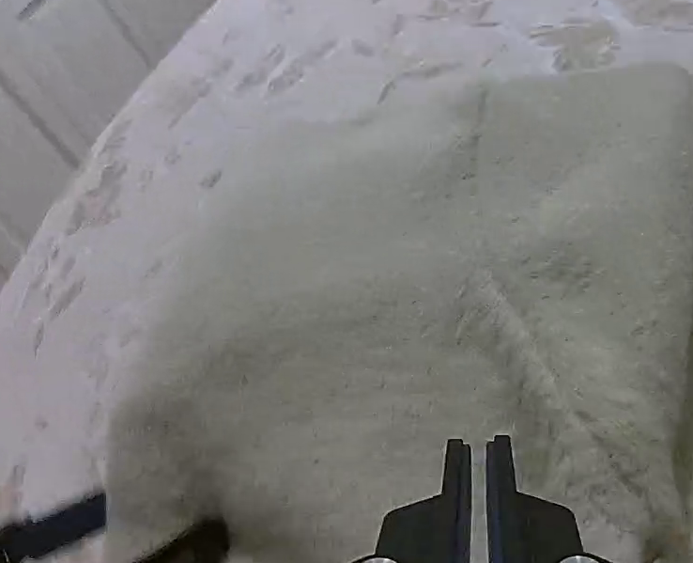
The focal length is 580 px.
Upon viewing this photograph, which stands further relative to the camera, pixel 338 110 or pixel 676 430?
pixel 338 110

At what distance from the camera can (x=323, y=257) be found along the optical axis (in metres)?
0.219

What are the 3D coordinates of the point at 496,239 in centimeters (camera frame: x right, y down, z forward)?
(4.8, -1.4, 18.5)

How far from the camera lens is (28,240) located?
45.65 inches

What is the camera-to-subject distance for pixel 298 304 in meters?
0.208

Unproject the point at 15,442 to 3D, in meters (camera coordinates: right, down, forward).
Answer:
(-0.259, 0.112, 0.379)

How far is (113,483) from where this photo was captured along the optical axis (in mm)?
214

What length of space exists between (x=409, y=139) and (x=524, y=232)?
8.6 cm

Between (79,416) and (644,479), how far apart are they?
34.7 cm

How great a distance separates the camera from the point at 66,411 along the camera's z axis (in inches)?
14.33

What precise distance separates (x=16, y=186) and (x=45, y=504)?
1036 millimetres

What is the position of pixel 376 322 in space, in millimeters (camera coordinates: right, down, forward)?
(10, 13, 189)

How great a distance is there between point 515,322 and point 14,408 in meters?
0.414

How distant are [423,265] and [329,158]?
0.094 m

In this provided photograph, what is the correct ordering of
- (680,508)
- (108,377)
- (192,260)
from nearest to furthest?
1. (680,508)
2. (192,260)
3. (108,377)

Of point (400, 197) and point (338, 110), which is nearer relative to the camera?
point (400, 197)

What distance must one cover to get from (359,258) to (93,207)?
0.442m

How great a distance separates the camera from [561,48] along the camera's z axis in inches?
13.62

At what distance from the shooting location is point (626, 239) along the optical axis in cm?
15.5

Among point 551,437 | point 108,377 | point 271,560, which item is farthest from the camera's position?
point 108,377

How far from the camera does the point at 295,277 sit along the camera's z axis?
0.217 m

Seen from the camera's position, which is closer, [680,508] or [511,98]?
[680,508]

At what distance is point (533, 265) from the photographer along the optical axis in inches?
6.67
